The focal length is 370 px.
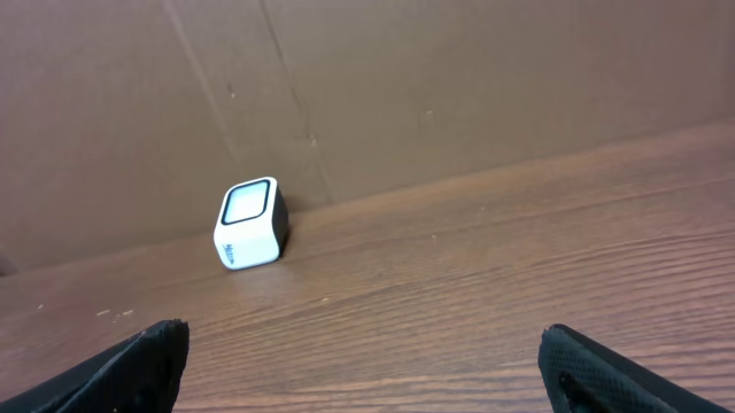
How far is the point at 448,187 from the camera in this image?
0.601 metres

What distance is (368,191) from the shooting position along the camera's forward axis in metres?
0.654

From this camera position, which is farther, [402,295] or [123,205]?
[123,205]

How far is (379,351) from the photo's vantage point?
33.8 cm

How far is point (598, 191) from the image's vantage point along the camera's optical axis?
1.544 feet

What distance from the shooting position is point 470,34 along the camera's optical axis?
530 millimetres

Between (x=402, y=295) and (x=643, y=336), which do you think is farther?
(x=402, y=295)

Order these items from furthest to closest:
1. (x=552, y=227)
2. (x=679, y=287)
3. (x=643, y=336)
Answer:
(x=552, y=227) → (x=679, y=287) → (x=643, y=336)

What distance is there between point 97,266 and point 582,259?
824 mm

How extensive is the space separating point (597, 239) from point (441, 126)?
28.5cm

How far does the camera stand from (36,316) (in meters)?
0.599

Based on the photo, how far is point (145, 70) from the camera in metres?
0.602

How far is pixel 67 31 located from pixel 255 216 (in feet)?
1.424

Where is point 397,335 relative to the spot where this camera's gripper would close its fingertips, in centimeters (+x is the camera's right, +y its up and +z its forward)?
(3.2, -8.8, 25.4)

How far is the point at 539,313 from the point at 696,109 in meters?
0.464

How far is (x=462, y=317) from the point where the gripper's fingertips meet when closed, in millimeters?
278

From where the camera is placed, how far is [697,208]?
0.390 meters

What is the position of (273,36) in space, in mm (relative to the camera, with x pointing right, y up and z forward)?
(-136, 254, 558)

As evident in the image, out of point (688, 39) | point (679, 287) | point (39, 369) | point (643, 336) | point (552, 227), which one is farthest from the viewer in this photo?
point (688, 39)

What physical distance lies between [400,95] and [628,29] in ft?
1.063

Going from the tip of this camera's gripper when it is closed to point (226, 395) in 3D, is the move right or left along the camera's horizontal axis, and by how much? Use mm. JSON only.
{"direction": "left", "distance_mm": 126}

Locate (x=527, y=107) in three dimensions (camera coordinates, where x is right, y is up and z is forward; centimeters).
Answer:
(24.9, 14.9, 56.5)

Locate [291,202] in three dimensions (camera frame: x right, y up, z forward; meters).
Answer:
(-0.133, 0.005, 0.681)

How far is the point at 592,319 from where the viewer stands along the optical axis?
0.305m

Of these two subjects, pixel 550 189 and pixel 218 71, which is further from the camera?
pixel 218 71

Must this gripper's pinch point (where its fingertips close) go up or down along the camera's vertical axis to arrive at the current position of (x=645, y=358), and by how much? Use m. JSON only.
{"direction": "down", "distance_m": 0.075}

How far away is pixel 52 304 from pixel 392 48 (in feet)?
2.291
